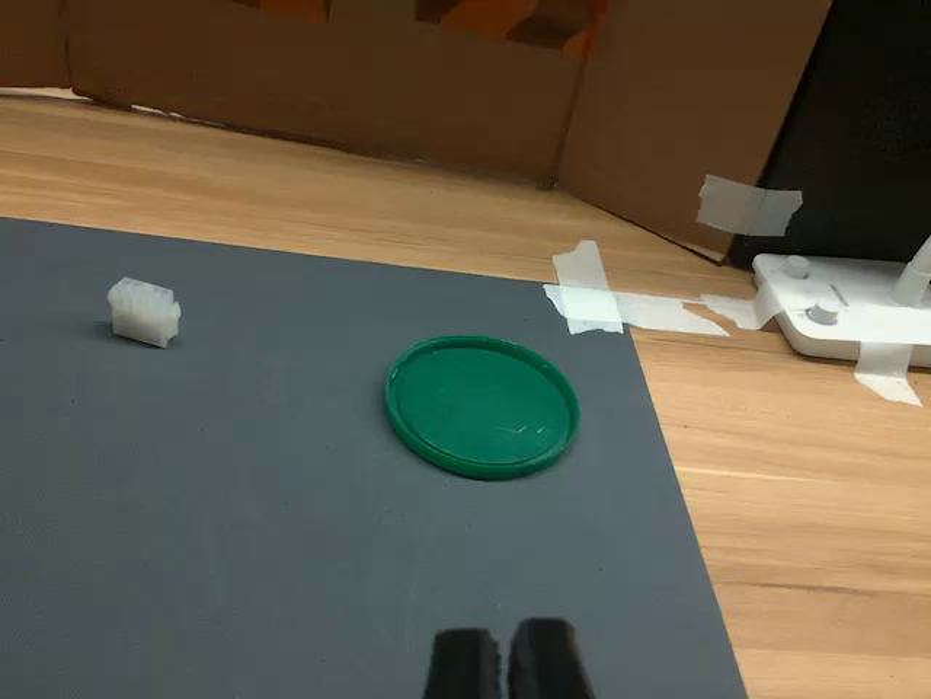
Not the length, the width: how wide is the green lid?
Roughly 8.9 cm
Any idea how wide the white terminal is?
Roughly 3.0 cm
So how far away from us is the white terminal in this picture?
Roughly 38.4 cm
